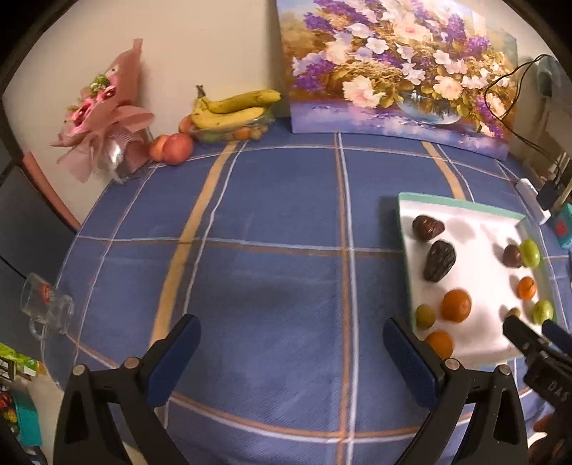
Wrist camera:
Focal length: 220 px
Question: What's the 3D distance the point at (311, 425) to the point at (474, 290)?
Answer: 9.8in

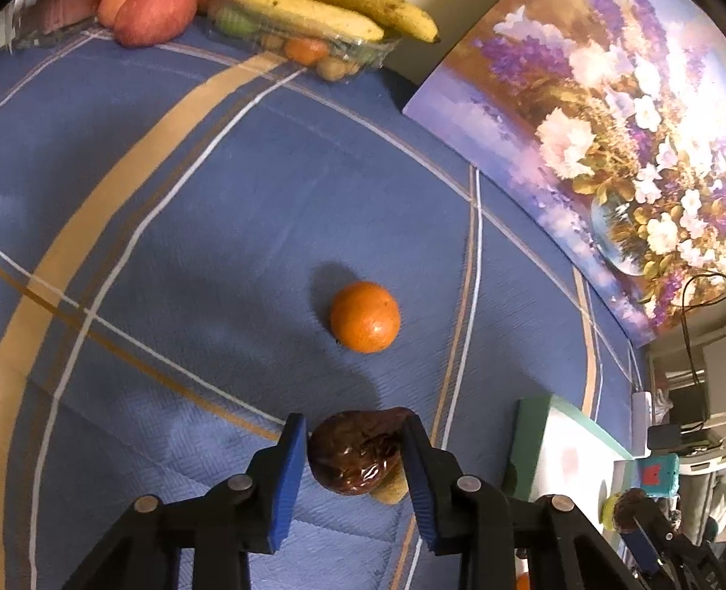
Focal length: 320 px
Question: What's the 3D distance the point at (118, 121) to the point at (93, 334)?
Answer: 5.6in

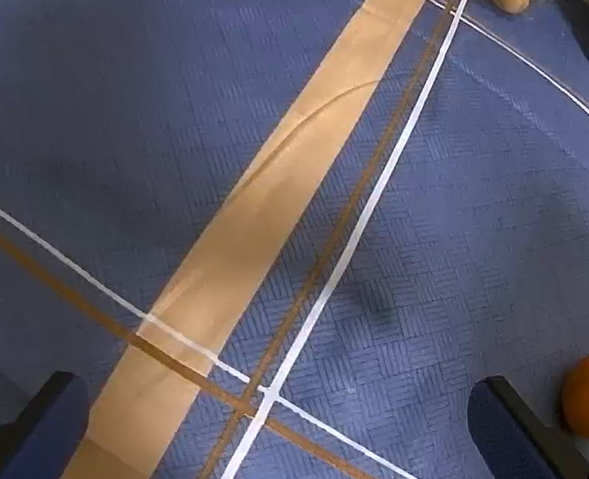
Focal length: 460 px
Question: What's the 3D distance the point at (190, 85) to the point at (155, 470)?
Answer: 5.5in

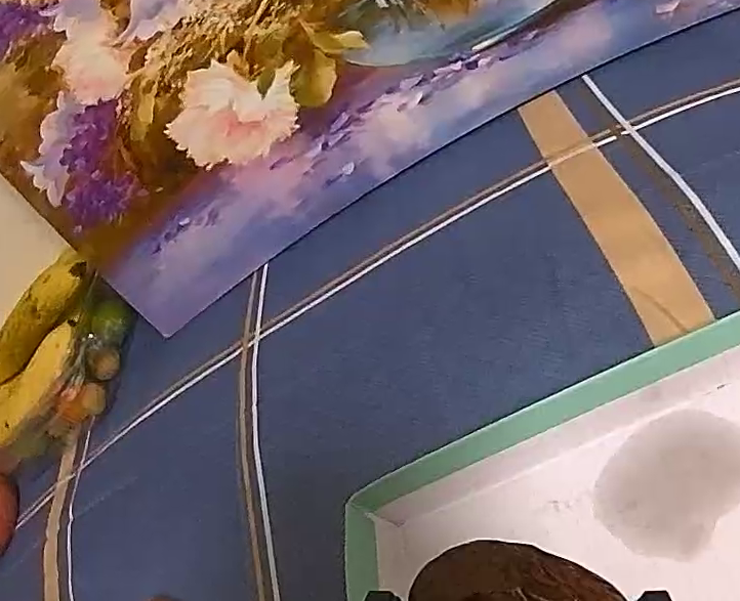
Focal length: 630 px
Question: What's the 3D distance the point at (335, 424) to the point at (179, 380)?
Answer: 6.4in

